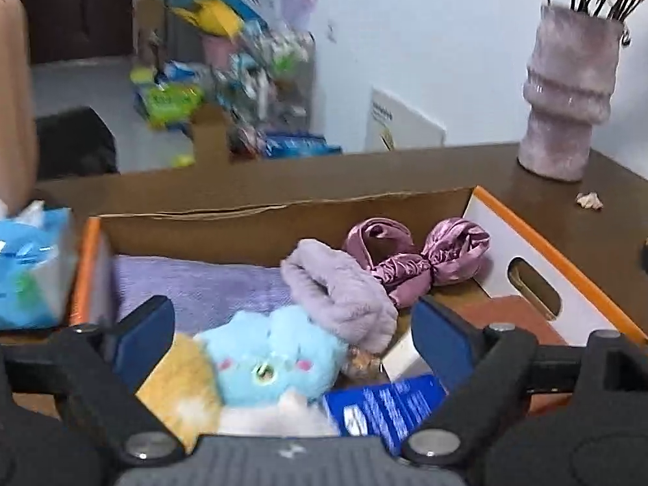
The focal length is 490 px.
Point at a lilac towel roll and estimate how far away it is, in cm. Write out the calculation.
Position in the image: (204, 294)
Opposite edges: (117, 290), (287, 305)
Size in pixels = √((287 - 117)² + (305 - 290)²) = 171 px
Real size ≈ 11.6 cm
Depth = focal length × real size / size in pixels = 490 × 11.6 / 171 = 33.2 cm
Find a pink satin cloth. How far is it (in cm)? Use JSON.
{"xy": [457, 244], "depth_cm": 37.6}
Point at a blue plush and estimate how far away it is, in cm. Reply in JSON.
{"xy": [262, 356], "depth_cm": 26.6}
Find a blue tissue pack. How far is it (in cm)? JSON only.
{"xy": [388, 411], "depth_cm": 24.3}
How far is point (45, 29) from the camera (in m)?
3.860
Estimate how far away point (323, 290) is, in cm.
32.0
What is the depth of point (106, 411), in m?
0.066
